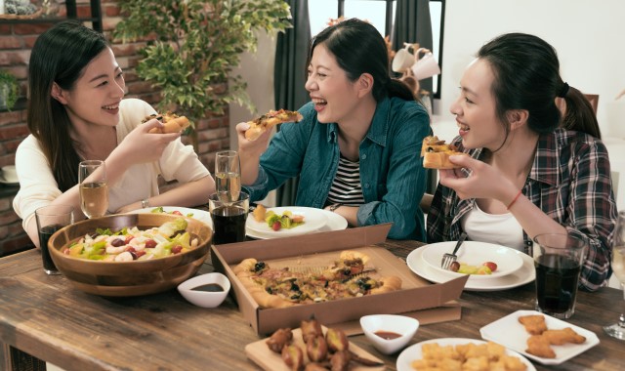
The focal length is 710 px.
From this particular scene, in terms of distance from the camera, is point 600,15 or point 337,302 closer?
point 337,302

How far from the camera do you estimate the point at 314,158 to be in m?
2.63

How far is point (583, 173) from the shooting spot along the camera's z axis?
1979 mm

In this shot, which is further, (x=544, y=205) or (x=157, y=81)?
(x=157, y=81)

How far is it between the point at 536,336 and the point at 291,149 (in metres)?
1.44

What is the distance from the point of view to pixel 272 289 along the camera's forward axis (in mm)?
1559

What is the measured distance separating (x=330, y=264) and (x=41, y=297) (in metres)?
0.69

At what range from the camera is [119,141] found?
2.60m

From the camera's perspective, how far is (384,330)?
1.41 meters

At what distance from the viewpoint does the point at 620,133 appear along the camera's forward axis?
12.6ft

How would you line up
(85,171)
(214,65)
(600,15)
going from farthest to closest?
(214,65) > (600,15) > (85,171)

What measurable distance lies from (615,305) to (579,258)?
181 mm

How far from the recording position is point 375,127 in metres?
2.52

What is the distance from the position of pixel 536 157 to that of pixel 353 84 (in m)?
0.72

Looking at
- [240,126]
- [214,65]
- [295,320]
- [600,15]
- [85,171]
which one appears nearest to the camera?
[295,320]

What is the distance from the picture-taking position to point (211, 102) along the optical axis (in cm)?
469

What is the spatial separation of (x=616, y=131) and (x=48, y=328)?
3.27 meters

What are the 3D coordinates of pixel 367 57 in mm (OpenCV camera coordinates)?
(194, -451, 2488)

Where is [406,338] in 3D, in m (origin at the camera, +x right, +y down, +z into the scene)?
(0.18, 0.30, 1.37)

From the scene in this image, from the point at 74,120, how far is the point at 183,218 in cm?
91

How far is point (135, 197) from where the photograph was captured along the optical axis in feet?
8.32

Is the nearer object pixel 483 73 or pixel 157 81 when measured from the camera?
pixel 483 73

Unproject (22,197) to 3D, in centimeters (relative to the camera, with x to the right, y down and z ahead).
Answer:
(-90, 4, 220)
